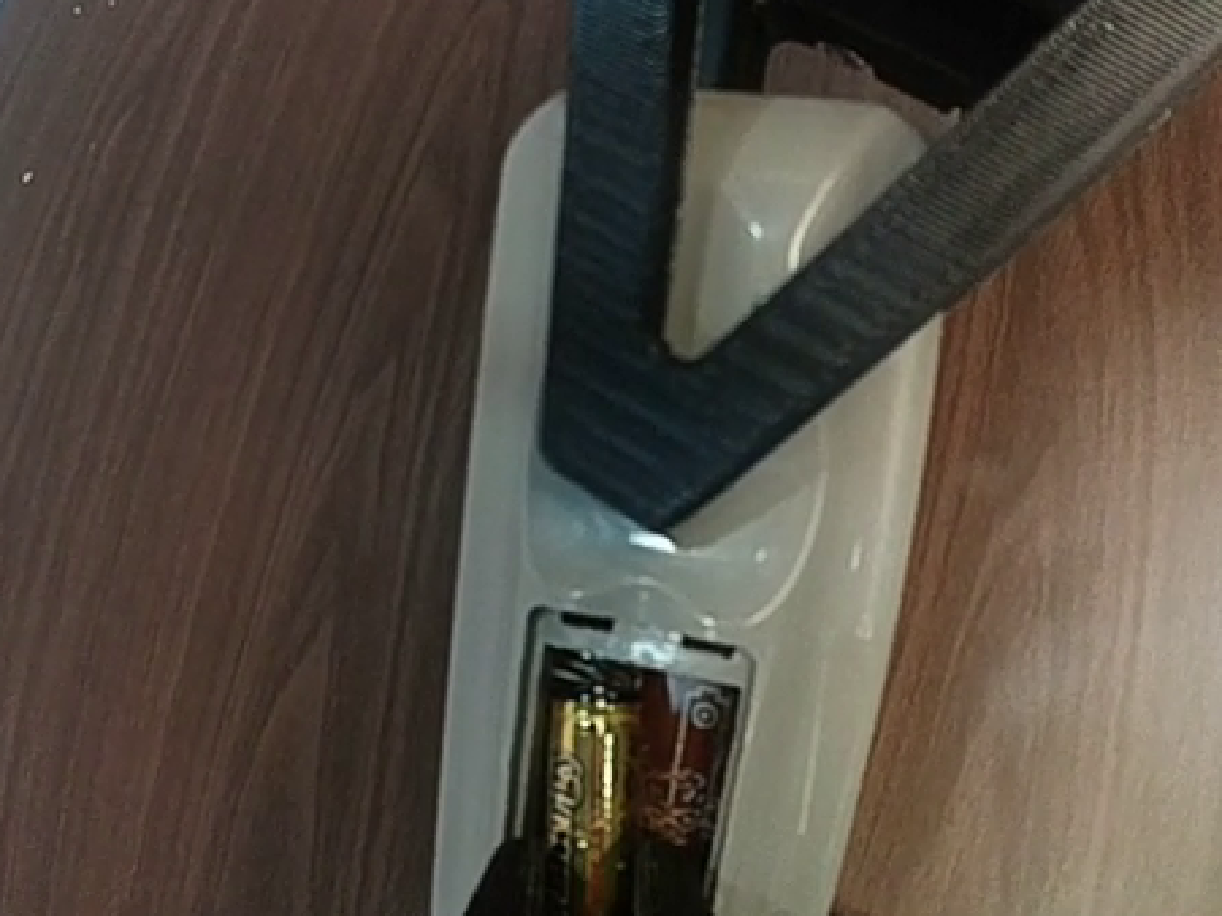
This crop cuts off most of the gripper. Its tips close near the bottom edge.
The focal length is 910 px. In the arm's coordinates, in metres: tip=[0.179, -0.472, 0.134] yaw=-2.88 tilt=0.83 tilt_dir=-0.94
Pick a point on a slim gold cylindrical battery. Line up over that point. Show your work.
Slim gold cylindrical battery: at (589, 695)
Where the gripper would land: (588, 881)
Gap right in the image ≈ 0.004 m
Gap up in the image ≈ 0.022 m
Image right, in the arm's axes = (cos(yaw), sin(yaw)) = (cos(-2.88), sin(-2.88)) = (-0.966, -0.259)
Image up, in the arm's axes = (-sin(yaw), cos(yaw)) = (0.259, -0.966)
Move = gap right × image right + gap up × image up = 0.004 × (-0.966, -0.259) + 0.022 × (0.259, -0.966) = (0.002, -0.022) m
New position = tip + move = (0.179, -0.472) + (0.002, -0.022) = (0.181, -0.494) m
Length of the move = √(0.002² + (-0.022)²) = 0.022 m
Lined up before moving (within 0.02 m)? 0.022 ≥ 0.02, so no
